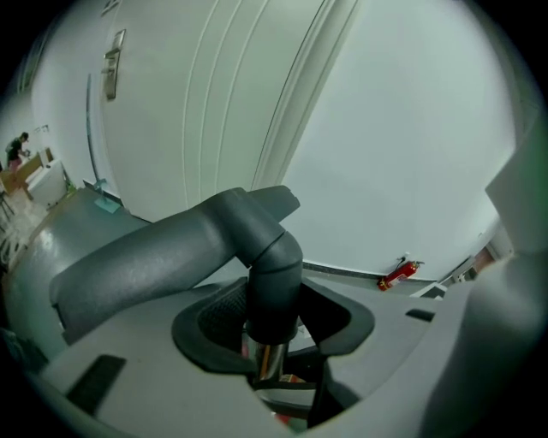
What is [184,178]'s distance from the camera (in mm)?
505

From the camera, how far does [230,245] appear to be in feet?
0.294

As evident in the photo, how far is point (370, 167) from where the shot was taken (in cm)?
42.7

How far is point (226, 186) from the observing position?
0.534 m

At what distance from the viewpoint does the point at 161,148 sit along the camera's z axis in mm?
407

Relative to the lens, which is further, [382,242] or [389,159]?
[382,242]

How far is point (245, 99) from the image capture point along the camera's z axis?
0.319 metres

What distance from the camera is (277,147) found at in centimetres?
41.9

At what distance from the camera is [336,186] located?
499 mm

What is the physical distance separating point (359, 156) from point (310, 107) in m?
0.254

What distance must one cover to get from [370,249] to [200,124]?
1.127 m

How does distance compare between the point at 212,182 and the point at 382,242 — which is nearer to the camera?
the point at 212,182

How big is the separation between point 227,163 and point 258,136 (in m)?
0.159

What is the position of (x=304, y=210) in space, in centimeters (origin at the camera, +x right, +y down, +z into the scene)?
(14.1, -3.2, 59.1)

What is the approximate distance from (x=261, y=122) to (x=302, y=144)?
15.6 centimetres

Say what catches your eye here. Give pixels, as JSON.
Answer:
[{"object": "chrome wand", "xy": [269, 364]}, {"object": "red fire extinguisher", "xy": [397, 274]}]

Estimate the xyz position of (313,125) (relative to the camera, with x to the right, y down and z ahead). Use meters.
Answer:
(0.130, -0.304, 0.361)

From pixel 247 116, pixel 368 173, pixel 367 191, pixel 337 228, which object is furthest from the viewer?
pixel 337 228
